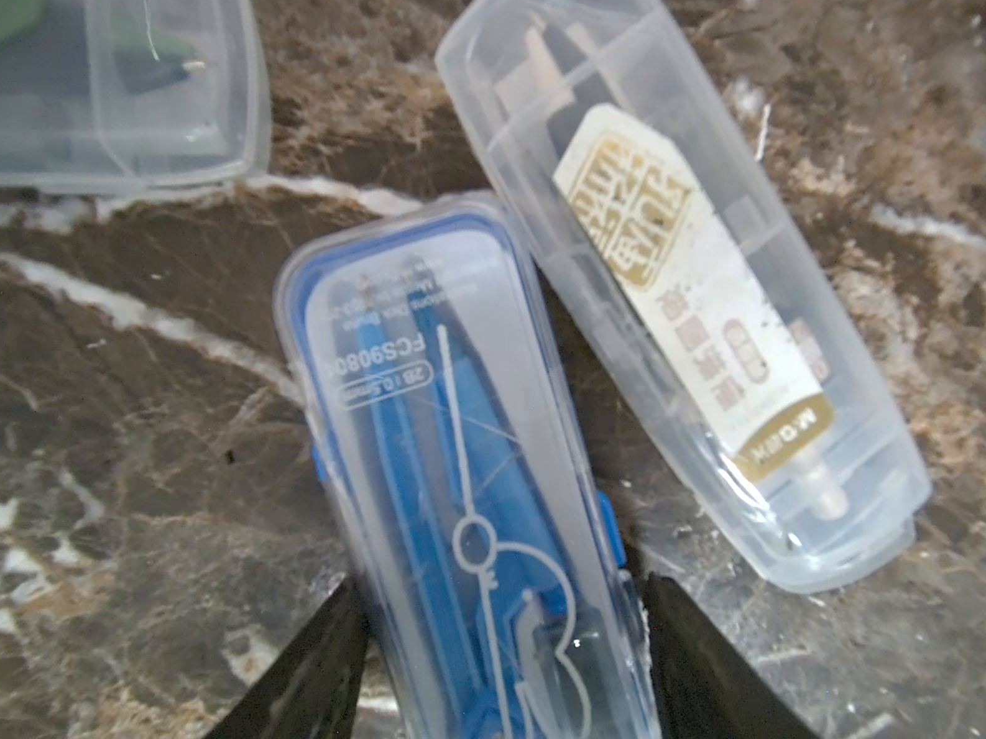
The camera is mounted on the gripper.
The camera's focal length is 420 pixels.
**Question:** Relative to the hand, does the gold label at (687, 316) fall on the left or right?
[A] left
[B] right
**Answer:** B

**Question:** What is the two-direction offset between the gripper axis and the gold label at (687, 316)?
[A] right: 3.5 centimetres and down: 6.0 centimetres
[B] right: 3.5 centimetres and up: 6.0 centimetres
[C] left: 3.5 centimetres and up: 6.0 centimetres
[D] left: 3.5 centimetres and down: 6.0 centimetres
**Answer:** B

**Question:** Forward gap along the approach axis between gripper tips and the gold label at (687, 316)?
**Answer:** 1.2 centimetres.

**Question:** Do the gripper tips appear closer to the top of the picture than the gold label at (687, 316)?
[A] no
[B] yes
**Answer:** A

